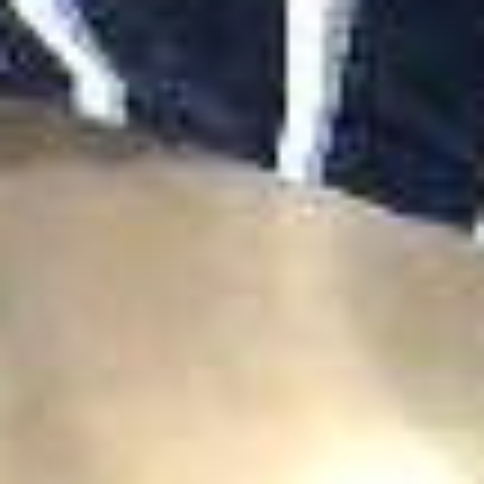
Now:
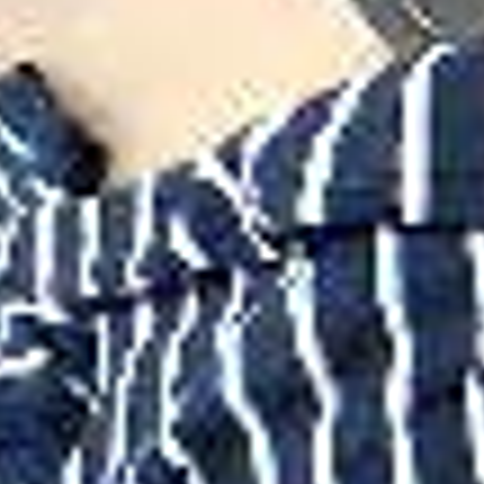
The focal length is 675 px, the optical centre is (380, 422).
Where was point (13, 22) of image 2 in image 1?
out of view
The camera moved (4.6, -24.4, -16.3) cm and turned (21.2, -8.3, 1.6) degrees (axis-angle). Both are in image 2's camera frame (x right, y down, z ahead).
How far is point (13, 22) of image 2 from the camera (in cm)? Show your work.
Match in image 1: out of view, so can't triangulate
Estimated depth ≈ 35.7 cm
